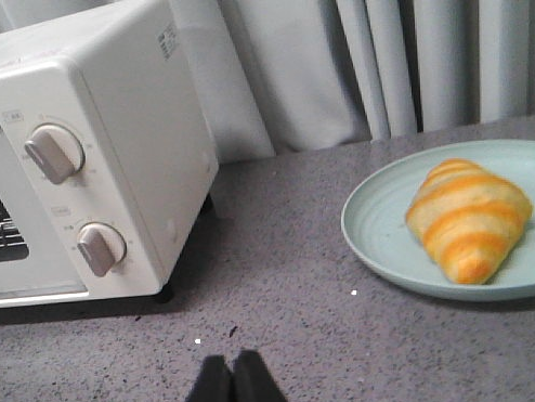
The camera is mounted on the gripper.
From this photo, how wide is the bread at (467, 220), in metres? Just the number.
0.083
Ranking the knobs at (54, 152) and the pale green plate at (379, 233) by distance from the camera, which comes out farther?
pale green plate
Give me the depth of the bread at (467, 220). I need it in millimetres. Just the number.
361
